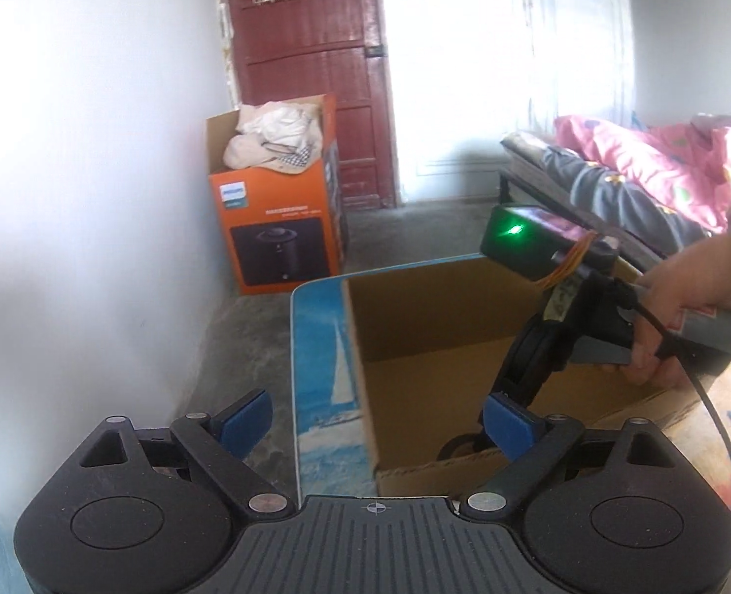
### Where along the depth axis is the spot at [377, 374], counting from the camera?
0.38 meters

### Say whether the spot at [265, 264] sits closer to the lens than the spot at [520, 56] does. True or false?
True

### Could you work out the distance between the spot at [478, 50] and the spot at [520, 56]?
0.24 meters

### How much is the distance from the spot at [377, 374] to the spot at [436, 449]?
0.11 meters

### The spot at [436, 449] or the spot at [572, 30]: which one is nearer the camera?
The spot at [436, 449]

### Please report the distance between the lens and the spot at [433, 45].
1.54 meters

